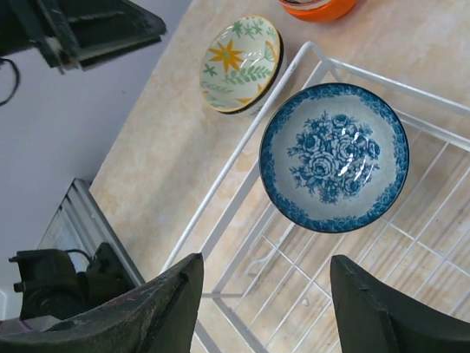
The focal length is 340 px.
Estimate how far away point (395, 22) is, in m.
0.37
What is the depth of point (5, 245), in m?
0.71
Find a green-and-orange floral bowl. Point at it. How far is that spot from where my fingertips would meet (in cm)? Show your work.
Where the fingertips would meet: pixel (267, 257), depth ~ 14.9 cm
Green-and-orange floral bowl: pixel (244, 64), depth ~ 45.4 cm
Forward = object depth - fingertip depth = 45.4 - 14.9 = 30.5 cm
Right of the fingertips ~ -3.8 cm
Down from the fingertips ~ -21.6 cm
Total distance = sqrt(forward**2 + right**2 + down**2) = sqrt(30.5**2 + (-3.8)**2 + (-21.6)**2) = 37.6 cm
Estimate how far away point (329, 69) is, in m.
0.29
